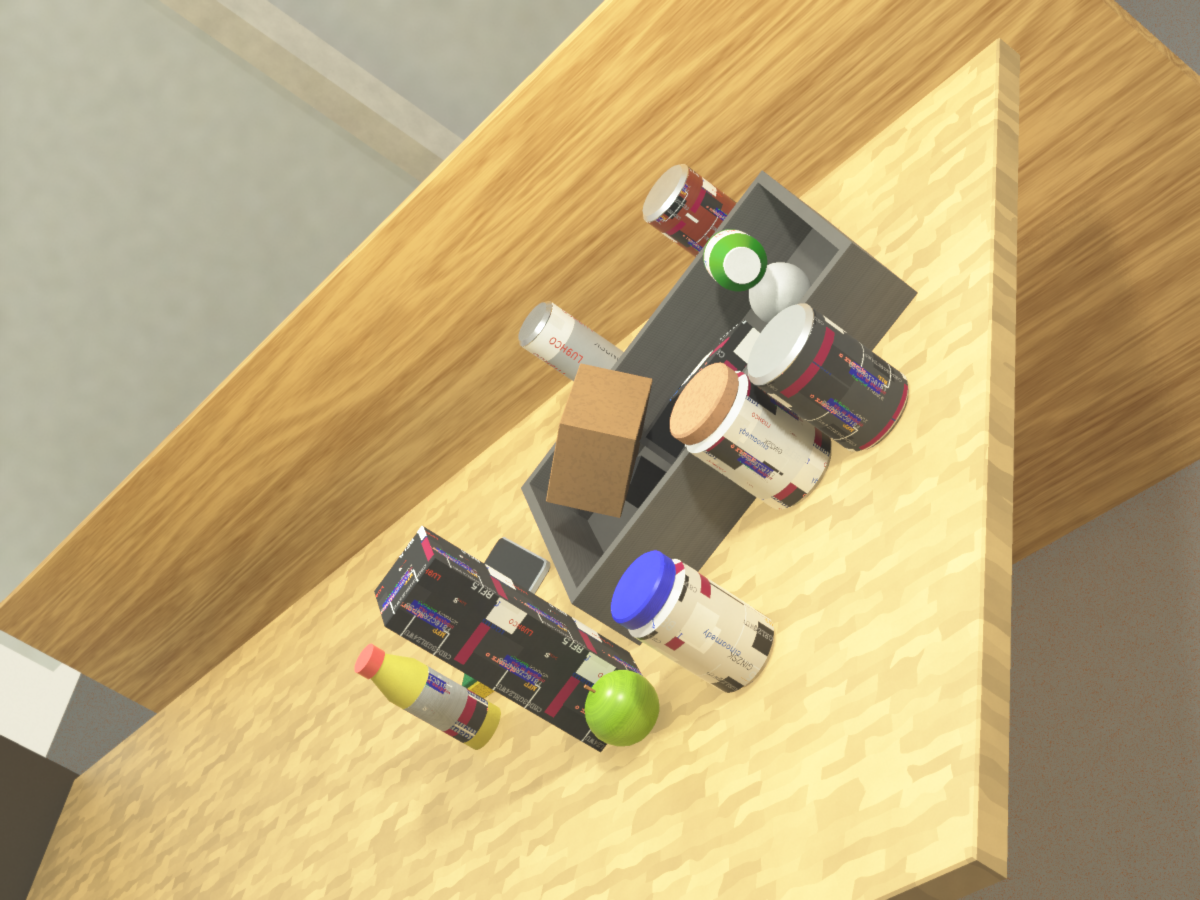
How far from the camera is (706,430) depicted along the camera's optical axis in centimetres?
149.7

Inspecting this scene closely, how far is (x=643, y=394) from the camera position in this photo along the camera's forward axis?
1.721m

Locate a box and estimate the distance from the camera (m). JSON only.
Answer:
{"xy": [497, 632], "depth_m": 1.534}

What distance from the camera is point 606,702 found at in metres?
1.516

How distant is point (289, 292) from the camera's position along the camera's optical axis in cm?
556.2

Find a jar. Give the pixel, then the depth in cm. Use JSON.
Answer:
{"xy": [693, 621], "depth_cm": 141.9}

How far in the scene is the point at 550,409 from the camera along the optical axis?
2115 millimetres

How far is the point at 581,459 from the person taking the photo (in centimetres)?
167.2

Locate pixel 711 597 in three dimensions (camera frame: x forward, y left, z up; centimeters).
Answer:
(143.0, -8.3, -11.0)

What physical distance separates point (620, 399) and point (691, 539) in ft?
0.540

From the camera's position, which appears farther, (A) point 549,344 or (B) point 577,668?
(A) point 549,344

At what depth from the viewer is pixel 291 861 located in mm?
2022

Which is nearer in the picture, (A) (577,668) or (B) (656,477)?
(A) (577,668)

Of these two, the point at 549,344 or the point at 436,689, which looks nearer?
the point at 436,689

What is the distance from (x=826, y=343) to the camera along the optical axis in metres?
1.454

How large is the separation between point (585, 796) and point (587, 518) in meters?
0.361

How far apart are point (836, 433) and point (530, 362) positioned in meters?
0.918

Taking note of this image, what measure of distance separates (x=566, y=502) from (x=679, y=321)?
0.226 m

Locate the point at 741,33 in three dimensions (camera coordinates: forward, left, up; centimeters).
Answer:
(196.2, -14.5, 42.7)
